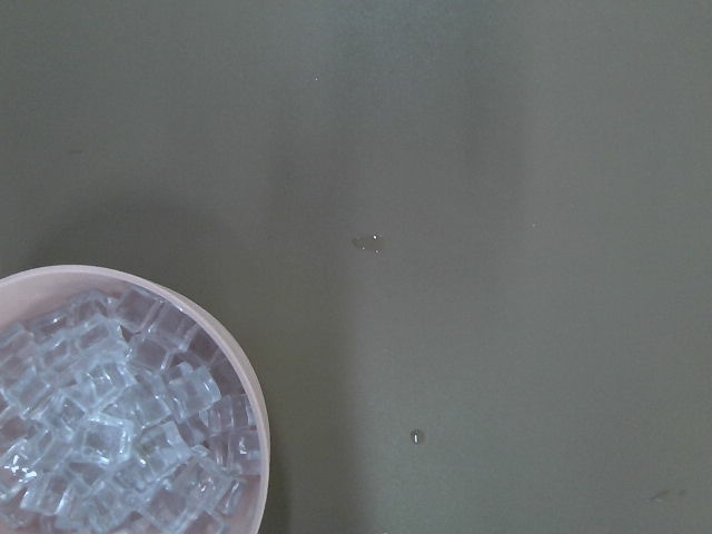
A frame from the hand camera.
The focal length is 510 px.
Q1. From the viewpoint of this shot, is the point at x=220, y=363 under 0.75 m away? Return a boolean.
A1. true

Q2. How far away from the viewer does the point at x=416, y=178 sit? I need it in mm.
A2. It's about 347 mm away.

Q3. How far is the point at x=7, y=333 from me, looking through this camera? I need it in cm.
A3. 30.5 cm.

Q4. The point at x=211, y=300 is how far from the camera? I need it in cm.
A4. Somewhere near 35.7 cm.

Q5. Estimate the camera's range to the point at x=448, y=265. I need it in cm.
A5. I'd say 34.7 cm.

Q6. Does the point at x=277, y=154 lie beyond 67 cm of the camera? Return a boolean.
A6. false

